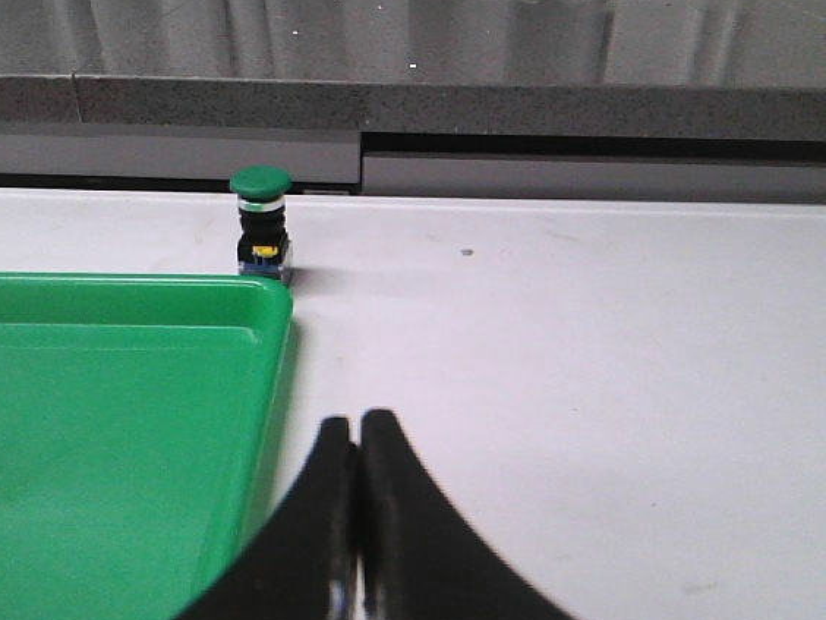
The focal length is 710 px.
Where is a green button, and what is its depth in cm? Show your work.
Position in the image: (258, 182)
Edge pixels: (230, 183), (290, 183)
Span in the image = 290 - 230 = 60 px
Real span ≈ 3.6 cm
Depth = focal length · real span / span in the image = 710 · 3.6 / 60 = 42.6 cm
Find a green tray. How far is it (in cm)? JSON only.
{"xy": [79, 416], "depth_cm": 37.3}
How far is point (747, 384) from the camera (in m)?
0.391
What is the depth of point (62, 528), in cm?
31.1
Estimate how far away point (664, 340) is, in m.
0.426
